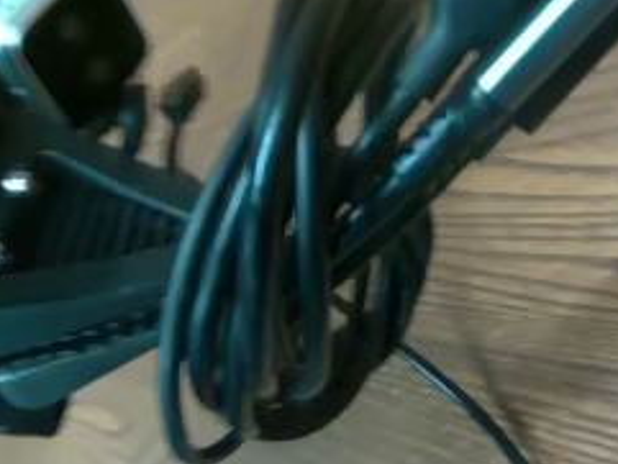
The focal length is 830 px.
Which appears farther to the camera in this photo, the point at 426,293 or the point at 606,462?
the point at 426,293

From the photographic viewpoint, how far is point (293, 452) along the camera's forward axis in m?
0.398

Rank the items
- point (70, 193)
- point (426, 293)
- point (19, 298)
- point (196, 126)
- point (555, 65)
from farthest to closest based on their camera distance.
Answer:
1. point (196, 126)
2. point (426, 293)
3. point (70, 193)
4. point (19, 298)
5. point (555, 65)

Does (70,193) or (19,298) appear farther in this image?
(70,193)

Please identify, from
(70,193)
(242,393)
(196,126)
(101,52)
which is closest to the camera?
(242,393)

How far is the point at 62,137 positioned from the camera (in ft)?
0.680

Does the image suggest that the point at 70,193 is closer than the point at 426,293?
Yes

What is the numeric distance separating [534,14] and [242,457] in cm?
36.0

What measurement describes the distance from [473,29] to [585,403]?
0.199 meters

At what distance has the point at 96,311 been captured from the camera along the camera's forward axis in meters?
0.185

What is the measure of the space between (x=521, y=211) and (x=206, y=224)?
0.216 metres

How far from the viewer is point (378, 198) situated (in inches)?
4.87

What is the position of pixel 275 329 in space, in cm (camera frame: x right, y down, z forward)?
(-0.5, 1.5, 12.6)

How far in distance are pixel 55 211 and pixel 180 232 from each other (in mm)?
33

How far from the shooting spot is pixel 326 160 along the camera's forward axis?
120mm

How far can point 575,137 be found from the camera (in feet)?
1.006

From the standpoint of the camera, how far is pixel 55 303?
0.596 feet

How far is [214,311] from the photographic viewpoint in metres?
0.125

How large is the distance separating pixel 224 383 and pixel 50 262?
0.255 feet

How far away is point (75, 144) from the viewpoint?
0.675 feet

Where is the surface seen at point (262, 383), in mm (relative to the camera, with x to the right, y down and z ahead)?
(-8, 24, 132)

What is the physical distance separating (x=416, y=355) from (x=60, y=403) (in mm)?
162

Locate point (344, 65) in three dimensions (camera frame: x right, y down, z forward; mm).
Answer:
(5, -23, 119)
